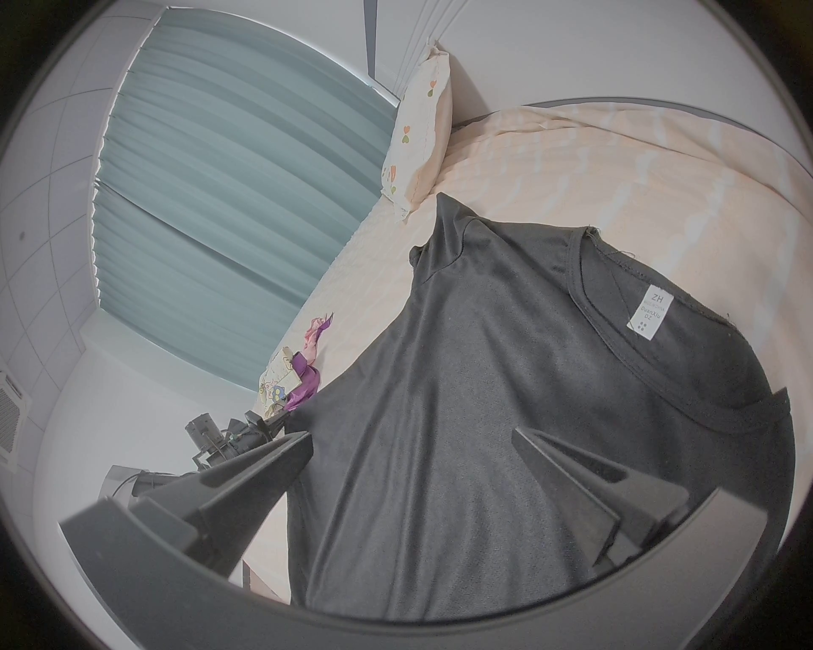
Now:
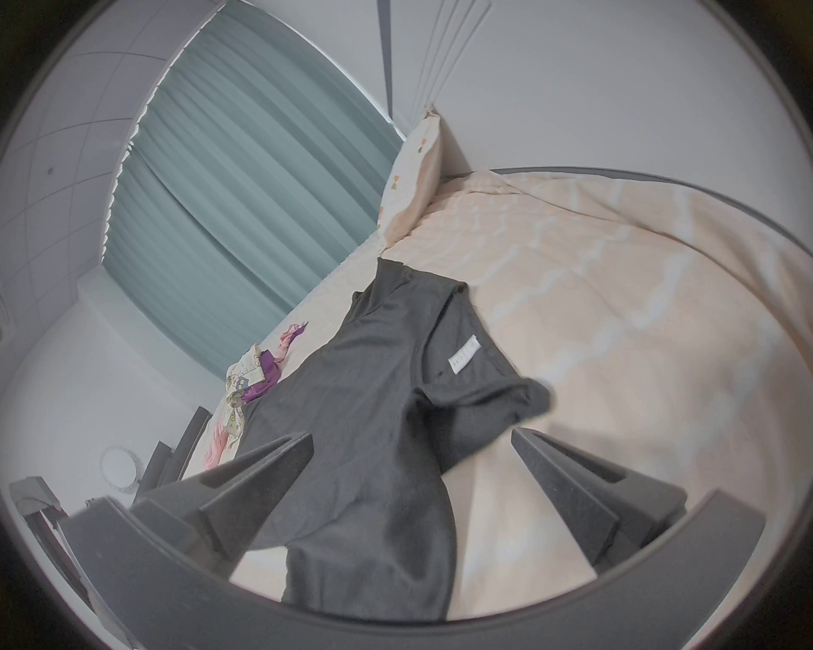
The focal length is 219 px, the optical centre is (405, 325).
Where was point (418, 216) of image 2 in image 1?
[439, 169]
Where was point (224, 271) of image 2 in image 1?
[225, 279]
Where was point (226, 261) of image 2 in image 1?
[225, 269]
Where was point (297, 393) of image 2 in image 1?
[355, 406]
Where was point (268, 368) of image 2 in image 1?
[304, 371]
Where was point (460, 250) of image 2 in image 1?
[535, 194]
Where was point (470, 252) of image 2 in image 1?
[554, 195]
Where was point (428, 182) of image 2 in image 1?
[445, 129]
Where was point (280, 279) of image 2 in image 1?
[285, 275]
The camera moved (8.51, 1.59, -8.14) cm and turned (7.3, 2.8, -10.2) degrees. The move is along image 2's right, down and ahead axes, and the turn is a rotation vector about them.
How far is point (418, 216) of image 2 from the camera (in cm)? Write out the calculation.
Match in image 1: (439, 169)
Lens distortion: too large to triangulate
Depth by eye ≈ 60.7 cm
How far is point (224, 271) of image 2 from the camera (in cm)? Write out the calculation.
Match in image 1: (225, 279)
Lens distortion: too large to triangulate
Depth by eye ≈ 153.1 cm
